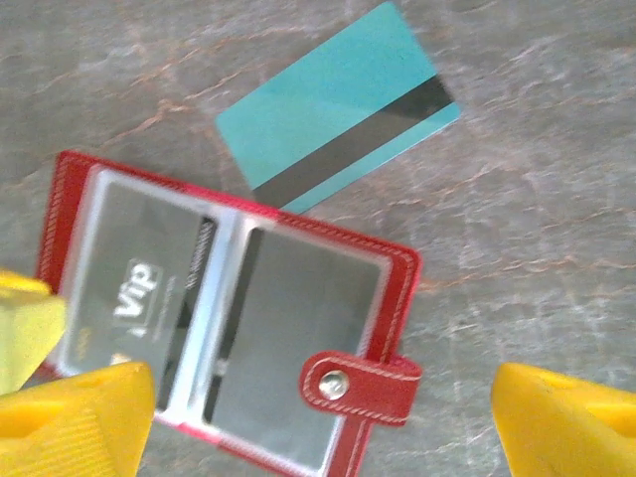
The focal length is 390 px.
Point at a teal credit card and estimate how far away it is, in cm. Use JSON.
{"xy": [365, 96], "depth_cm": 15.2}
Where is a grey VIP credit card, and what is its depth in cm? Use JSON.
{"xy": [137, 282], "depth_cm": 15.9}
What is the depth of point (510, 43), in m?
0.14
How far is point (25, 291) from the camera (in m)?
0.14
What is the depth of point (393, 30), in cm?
14.9
